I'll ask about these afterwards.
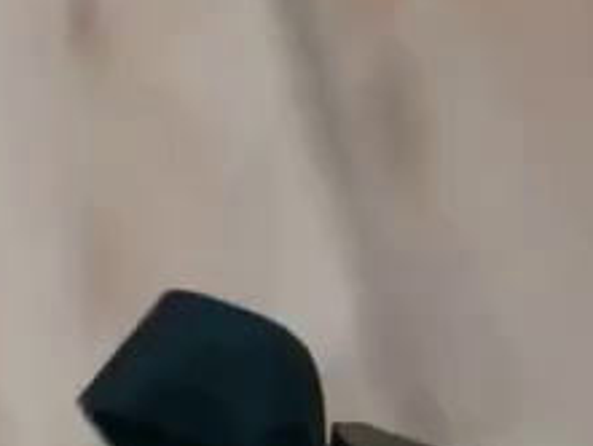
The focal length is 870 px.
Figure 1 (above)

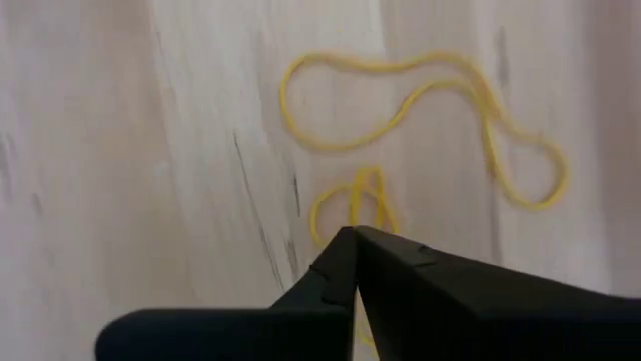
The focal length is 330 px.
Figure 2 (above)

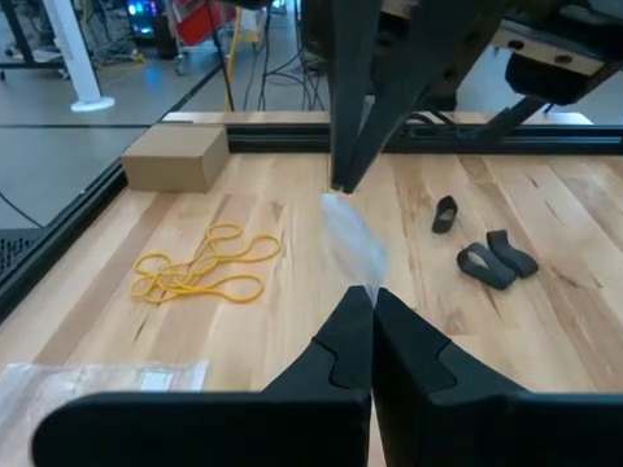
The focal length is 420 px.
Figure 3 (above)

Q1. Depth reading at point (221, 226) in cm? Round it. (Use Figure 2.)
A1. about 12 cm

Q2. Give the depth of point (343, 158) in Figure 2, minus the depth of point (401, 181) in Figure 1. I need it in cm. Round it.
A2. -8 cm

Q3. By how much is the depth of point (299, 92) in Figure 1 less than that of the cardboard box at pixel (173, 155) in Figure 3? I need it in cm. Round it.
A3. 30 cm

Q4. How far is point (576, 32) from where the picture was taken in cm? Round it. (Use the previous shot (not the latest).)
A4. about 15 cm

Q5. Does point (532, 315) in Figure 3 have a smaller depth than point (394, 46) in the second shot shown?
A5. no

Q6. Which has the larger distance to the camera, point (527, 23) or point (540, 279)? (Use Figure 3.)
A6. point (540, 279)

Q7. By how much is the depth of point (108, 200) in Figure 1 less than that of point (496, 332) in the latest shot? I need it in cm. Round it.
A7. 12 cm

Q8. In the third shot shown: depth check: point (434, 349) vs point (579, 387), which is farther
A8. point (579, 387)

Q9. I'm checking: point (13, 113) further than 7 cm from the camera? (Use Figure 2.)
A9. yes

